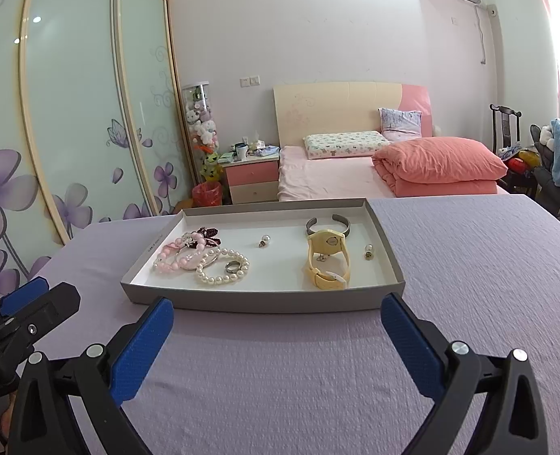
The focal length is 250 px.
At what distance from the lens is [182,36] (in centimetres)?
170.4

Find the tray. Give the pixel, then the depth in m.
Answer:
(261, 300), 0.239 m

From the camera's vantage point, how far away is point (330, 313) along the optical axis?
0.244 meters

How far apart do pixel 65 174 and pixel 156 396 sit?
3.905ft

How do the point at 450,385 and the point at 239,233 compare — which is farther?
the point at 239,233

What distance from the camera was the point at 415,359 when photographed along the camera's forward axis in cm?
7.1

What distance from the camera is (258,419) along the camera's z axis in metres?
0.153

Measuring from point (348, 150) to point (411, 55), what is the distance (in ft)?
4.285

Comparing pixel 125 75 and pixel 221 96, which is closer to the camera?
pixel 125 75

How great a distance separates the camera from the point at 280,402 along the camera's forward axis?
165 mm

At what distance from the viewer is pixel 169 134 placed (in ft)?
6.121

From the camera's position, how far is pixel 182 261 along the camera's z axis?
327mm

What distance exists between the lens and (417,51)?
1.682 meters

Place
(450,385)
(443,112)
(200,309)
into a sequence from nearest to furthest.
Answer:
1. (450,385)
2. (200,309)
3. (443,112)

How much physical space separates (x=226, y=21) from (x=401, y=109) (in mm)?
1807

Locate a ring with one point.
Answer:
[232, 265]

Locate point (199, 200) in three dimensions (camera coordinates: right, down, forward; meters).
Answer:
(-0.674, -0.225, 1.998)

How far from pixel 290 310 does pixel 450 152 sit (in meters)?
1.218

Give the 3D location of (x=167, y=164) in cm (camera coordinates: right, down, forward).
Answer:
(-91.0, -51.1, 183.9)
